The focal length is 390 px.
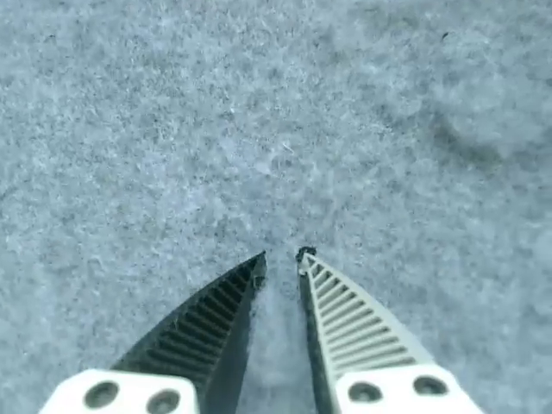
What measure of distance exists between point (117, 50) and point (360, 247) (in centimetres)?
12.2

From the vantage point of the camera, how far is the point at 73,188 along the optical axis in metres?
0.156

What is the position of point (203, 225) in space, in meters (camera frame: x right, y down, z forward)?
(-0.027, 0.007, 0.144)

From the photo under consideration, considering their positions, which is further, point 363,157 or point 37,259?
point 37,259

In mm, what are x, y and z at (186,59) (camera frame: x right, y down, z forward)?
(-34, -57, 150)

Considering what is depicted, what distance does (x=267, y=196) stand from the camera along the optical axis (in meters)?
0.140

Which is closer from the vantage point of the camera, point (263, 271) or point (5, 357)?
point (263, 271)

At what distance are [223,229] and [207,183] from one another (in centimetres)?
1.9

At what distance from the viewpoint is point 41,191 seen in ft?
0.522

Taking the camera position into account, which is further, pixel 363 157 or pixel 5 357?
pixel 5 357

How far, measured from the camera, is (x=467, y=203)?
12.7 centimetres

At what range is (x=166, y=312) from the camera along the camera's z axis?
0.146m

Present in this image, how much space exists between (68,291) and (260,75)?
0.111 metres

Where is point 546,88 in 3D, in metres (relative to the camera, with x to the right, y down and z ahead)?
(0.087, -0.038, 0.125)

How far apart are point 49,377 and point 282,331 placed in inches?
3.75

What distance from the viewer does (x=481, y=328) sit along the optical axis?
0.125 metres

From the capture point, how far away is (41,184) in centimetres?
15.9

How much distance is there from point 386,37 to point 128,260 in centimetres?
12.4

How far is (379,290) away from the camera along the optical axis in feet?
0.430

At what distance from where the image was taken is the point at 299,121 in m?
0.140

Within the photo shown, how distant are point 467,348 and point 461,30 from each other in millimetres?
105
